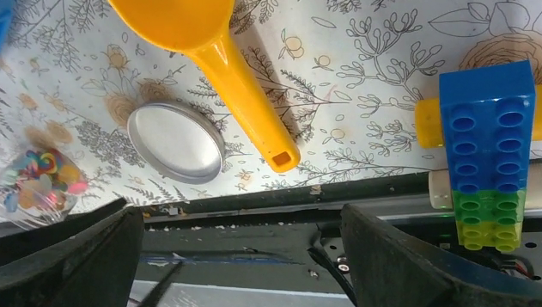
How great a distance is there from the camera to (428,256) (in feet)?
0.302

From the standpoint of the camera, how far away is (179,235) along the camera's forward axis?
1.407ft

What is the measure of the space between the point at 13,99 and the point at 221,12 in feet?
0.919

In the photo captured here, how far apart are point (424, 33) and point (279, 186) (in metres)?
0.162

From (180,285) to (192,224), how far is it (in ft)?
0.561

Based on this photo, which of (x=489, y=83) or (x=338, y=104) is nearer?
(x=489, y=83)

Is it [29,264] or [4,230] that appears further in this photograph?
[4,230]

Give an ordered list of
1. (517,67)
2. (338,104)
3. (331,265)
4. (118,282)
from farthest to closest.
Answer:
1. (331,265)
2. (338,104)
3. (517,67)
4. (118,282)

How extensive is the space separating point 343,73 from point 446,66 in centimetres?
5.3

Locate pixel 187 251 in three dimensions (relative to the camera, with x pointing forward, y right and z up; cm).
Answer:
(45.1, -10.4, -12.2)

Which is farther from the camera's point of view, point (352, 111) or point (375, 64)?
point (352, 111)

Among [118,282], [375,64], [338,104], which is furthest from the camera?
[338,104]

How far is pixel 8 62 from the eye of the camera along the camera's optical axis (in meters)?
0.306

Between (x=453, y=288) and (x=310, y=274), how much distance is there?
33.3 centimetres

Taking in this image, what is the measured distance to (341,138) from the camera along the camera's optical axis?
256mm

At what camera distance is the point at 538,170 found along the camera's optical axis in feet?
0.733

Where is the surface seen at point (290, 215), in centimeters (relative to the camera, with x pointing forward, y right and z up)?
(34.7, 1.8, -5.8)

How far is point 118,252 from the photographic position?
4.59 inches

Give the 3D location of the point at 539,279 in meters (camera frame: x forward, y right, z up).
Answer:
(0.273, 0.190, -0.090)

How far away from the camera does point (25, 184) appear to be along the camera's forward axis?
0.369 meters

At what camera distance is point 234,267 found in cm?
43.5

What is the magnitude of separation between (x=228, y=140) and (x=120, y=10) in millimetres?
139

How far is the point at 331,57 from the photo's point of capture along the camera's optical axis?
8.55 inches
